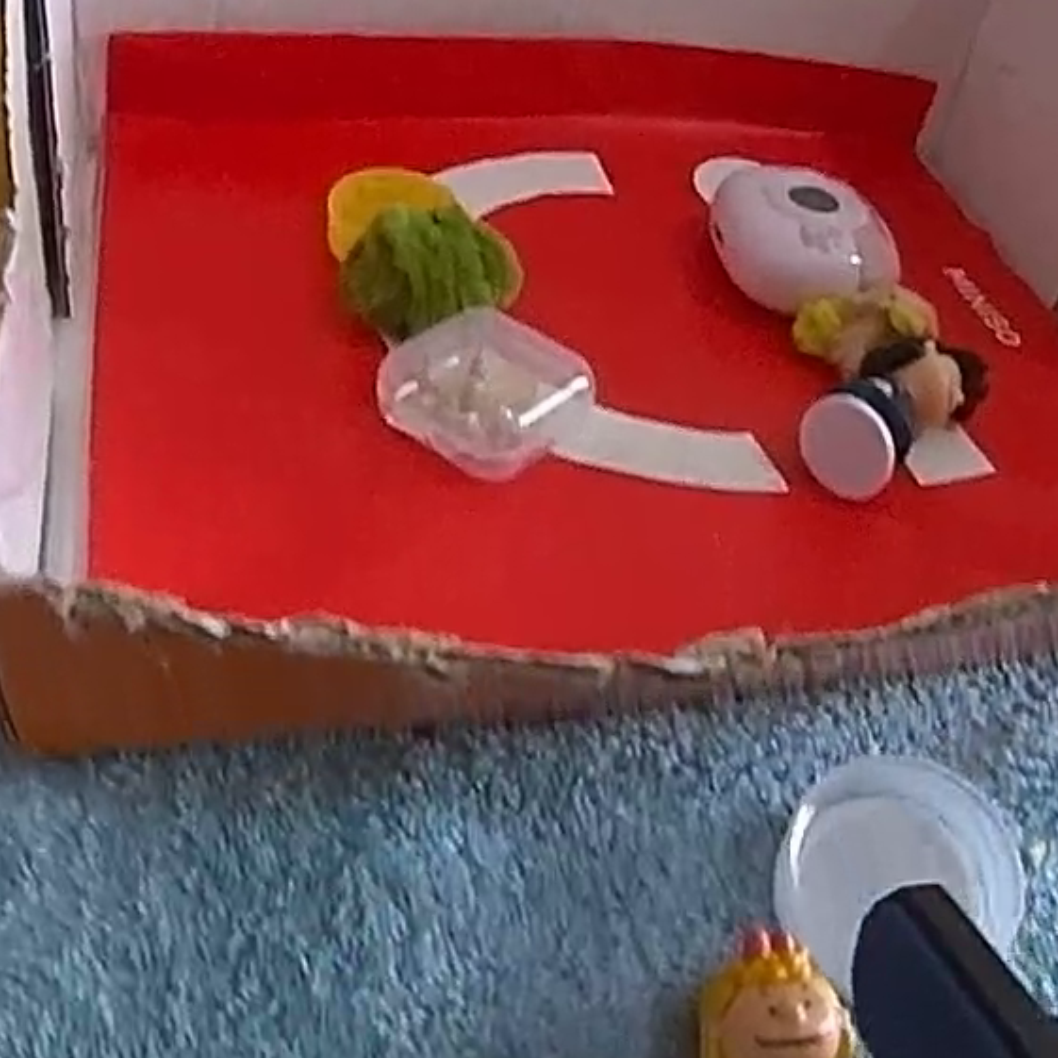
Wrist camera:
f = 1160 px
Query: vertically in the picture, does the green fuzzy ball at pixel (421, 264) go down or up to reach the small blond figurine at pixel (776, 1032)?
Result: Down
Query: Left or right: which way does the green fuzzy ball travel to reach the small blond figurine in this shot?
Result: Right
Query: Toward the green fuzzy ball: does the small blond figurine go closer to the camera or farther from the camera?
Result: Farther
